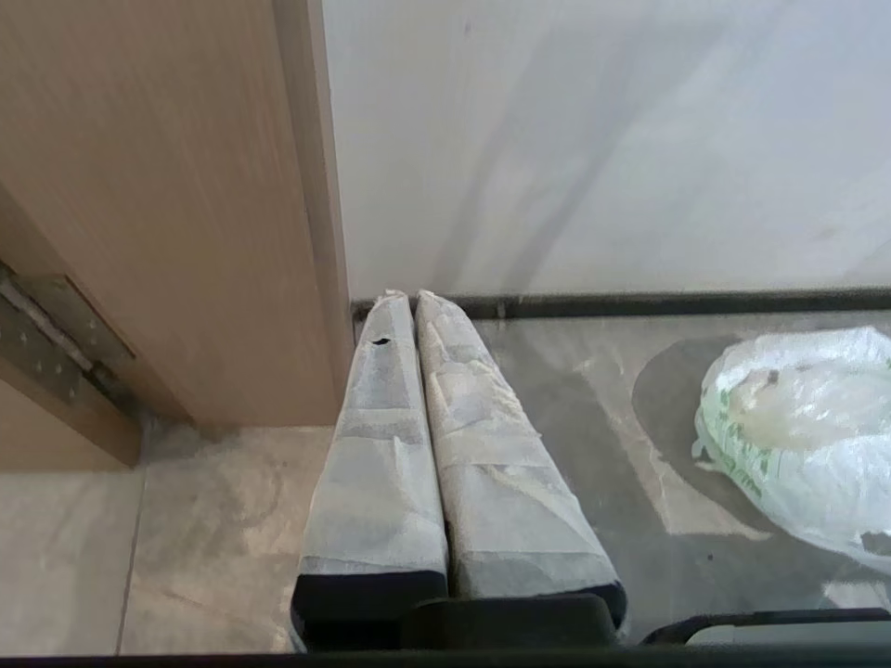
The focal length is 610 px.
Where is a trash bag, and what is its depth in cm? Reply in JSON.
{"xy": [826, 409], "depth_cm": 59.0}
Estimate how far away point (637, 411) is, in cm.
76.3
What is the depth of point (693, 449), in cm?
73.7
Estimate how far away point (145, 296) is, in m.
0.473
